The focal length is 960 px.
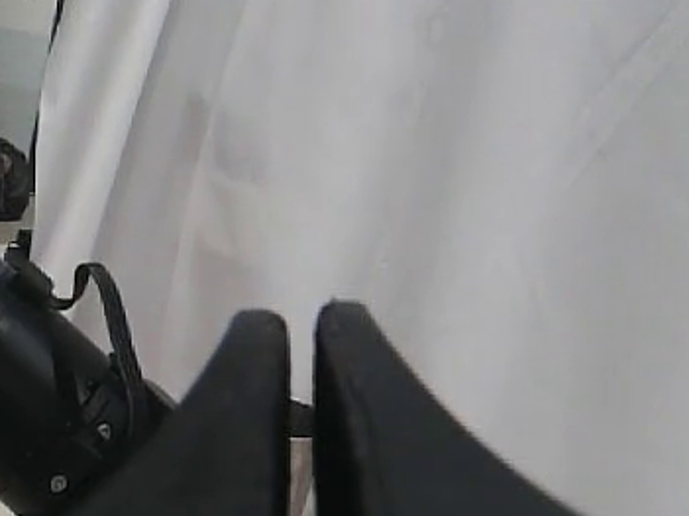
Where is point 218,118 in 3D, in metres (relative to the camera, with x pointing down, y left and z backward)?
(-0.133, 0.120, -0.914)

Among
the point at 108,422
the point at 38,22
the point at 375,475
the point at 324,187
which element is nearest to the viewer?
the point at 375,475

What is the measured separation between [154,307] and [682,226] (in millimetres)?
511

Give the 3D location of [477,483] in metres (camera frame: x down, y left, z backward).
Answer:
(0.017, -0.010, -0.078)

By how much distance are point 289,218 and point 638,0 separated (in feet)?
1.129

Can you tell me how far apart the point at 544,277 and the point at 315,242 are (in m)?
0.207

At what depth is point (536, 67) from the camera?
0.751 meters

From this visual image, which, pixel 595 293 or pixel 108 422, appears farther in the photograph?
pixel 595 293

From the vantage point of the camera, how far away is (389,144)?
0.822m

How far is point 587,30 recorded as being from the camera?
732mm

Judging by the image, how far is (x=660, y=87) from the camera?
705 mm

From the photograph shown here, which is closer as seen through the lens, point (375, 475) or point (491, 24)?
point (375, 475)

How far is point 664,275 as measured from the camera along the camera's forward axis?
27.93 inches

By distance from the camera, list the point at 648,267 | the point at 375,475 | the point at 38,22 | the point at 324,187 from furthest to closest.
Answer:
the point at 38,22
the point at 324,187
the point at 648,267
the point at 375,475

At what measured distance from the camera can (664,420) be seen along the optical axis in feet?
2.339

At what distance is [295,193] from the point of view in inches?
34.17

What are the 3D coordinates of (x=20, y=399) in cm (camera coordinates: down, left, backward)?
(5.3, 12.3, -36.7)

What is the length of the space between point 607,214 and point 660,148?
0.061 m

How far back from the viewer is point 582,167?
737 millimetres

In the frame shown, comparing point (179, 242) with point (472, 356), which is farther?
point (179, 242)

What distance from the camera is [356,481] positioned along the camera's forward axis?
0.275ft

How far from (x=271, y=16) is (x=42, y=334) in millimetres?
560

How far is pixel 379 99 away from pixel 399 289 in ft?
0.531
